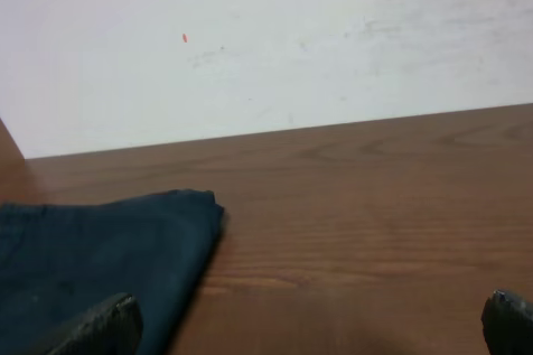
- the blue cloth at pixel (63, 255) separation from fingertips (inches): 13.6
